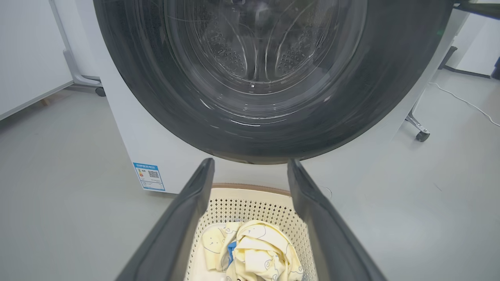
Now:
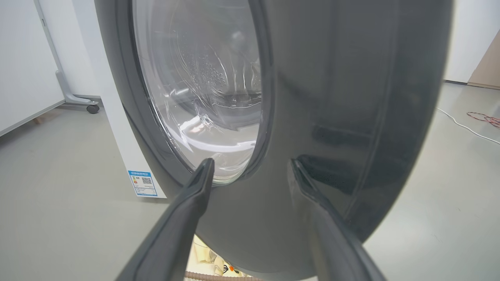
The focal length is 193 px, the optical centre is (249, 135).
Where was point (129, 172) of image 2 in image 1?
[135, 164]
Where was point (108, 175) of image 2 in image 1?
[114, 163]
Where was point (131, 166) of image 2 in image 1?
[136, 158]
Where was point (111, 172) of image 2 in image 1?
[117, 161]
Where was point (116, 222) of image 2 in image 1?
[120, 217]
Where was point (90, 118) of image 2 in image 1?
[98, 101]
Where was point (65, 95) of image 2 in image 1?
[73, 75]
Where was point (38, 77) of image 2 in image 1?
[44, 56]
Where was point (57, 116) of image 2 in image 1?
[65, 98]
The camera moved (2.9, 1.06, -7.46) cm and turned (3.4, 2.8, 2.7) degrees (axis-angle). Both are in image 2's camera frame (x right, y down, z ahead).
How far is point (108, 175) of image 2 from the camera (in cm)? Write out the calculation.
Match in image 1: (114, 163)
Lens distortion: small
Corrected for the turn = (114, 163) rotated by (-3.4, -2.8, -2.7) degrees = (100, 183)
Parallax in x = 100 - 108 = -8 px, too small to triangulate
Depth by eye ≈ 68.5 cm
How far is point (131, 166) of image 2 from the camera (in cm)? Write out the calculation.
Match in image 1: (136, 158)
Lens distortion: small
Corrected for the turn = (136, 158) rotated by (-3.4, -2.8, -2.7) degrees = (123, 176)
Parallax in y = 176 - 166 = 10 px
Pixels from centre = 176 - 135 = 41 px
Depth = (focal length × move down - pixels from centre × move ahead) / parallax = (193 × 1.06 - 41 × (-7.46)) / 10 = (204.58 - (-305.86)) / 10 = 510.44 / 10 = 51.0 cm
